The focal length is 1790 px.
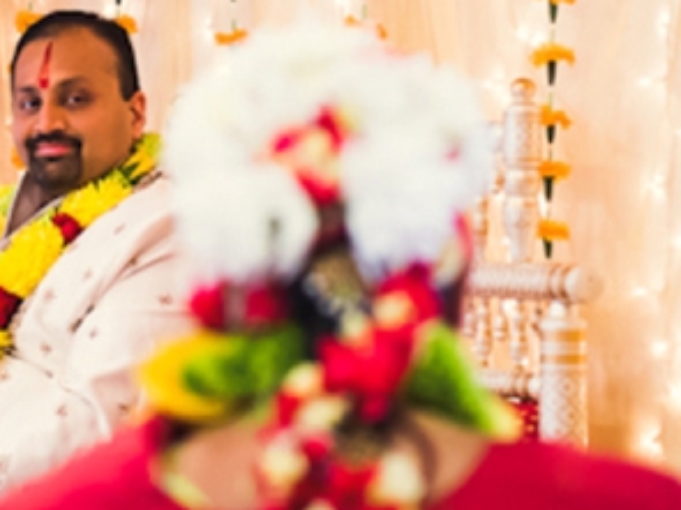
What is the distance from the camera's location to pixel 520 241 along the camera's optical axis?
12.1 feet

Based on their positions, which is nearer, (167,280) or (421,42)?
(167,280)

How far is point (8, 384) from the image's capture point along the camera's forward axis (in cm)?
334

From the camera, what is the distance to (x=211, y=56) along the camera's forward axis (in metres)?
4.63

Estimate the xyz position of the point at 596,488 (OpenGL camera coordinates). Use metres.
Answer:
(0.19, -0.17, -1.31)

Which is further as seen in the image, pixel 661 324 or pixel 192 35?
pixel 192 35

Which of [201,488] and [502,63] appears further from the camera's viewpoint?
[502,63]

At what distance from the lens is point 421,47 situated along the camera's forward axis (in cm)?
409

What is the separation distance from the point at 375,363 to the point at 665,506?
25 centimetres

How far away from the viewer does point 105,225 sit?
11.2 ft

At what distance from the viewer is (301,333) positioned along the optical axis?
4.36 feet

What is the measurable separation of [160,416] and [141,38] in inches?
139

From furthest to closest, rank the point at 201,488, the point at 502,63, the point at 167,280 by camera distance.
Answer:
the point at 502,63 → the point at 167,280 → the point at 201,488

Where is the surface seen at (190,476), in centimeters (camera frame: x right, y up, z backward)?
(-11, -16, -130)

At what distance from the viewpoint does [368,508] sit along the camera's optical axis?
4.13 feet

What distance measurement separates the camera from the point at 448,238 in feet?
4.34

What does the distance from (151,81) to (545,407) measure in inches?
69.5

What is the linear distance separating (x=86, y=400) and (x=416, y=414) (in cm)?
189

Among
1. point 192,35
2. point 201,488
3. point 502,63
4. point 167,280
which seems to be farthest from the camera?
point 192,35

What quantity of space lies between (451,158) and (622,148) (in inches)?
95.2

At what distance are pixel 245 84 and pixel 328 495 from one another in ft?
1.02

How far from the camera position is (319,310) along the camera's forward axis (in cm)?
131

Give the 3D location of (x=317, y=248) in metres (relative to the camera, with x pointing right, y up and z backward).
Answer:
(-0.02, 0.01, -1.31)
